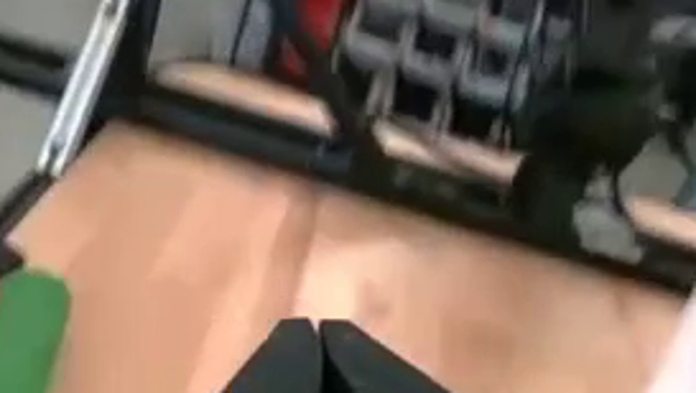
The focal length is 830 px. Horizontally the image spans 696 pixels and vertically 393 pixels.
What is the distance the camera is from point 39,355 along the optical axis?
1.160ft

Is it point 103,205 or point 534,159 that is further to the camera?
point 534,159

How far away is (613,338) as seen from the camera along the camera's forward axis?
0.60 m

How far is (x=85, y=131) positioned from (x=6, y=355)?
297 millimetres

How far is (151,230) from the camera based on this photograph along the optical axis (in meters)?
0.53

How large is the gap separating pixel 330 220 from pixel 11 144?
0.24 m

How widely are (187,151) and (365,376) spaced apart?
56.8 centimetres

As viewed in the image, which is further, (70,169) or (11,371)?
(70,169)

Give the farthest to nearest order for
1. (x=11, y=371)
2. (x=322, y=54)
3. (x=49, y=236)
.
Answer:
(x=322, y=54)
(x=49, y=236)
(x=11, y=371)

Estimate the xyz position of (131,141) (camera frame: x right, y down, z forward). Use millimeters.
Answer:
(-167, -42, 622)

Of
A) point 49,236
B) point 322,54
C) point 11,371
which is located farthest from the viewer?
point 322,54

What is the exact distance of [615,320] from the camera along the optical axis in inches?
24.48

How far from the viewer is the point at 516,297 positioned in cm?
60.6

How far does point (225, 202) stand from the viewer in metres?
0.59

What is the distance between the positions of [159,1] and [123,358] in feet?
1.03

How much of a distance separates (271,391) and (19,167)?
512 millimetres

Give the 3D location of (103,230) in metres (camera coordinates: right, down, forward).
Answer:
(-0.155, 0.022, 0.507)

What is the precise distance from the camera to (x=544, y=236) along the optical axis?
0.68m

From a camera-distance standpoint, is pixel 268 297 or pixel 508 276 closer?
pixel 268 297

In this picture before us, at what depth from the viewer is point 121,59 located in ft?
2.05

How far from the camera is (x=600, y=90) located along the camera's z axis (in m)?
0.64

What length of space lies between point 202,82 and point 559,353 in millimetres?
371

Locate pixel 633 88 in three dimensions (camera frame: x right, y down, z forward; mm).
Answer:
(202, -78, 630)
